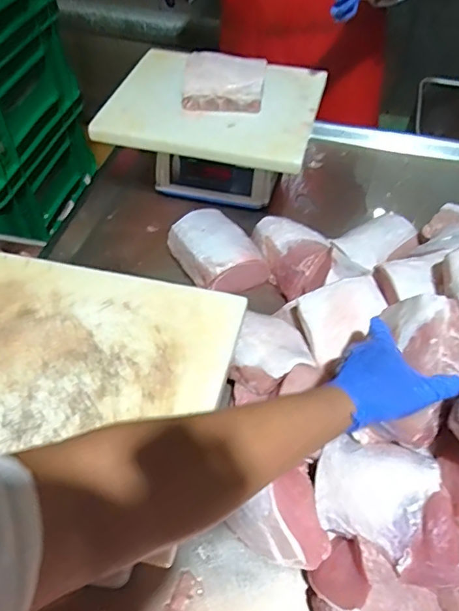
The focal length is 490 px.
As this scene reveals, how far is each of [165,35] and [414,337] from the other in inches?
73.67

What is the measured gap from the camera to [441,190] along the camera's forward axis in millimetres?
1152

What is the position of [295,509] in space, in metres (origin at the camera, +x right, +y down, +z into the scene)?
(0.068, 0.212, 0.505)

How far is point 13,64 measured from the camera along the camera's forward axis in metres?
1.145

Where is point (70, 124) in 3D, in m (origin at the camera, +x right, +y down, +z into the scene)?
(-0.468, -0.533, 1.425)

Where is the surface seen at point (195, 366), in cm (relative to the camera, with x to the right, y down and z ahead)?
(-3.8, 6.7, 53.2)

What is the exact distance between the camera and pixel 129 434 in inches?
12.35

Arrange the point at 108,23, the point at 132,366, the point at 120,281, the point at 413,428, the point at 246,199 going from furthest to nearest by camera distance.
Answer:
1. the point at 108,23
2. the point at 246,199
3. the point at 120,281
4. the point at 132,366
5. the point at 413,428

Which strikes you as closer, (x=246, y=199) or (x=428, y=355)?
(x=428, y=355)

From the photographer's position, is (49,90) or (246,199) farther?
(49,90)

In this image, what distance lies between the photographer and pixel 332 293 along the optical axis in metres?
0.664

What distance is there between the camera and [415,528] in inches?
17.93

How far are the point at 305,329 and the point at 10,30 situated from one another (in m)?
1.000

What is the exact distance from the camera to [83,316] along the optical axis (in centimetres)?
59.0

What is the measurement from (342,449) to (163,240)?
0.528m

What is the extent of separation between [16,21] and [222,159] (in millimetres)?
681

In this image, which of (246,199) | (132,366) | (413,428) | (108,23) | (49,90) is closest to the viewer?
(413,428)

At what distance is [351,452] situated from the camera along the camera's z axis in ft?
1.729

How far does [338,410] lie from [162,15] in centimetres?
200.3

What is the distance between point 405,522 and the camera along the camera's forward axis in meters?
0.463

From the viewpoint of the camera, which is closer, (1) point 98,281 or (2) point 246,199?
(1) point 98,281

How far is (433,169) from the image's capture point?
111.5cm

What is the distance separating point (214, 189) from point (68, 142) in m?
0.680
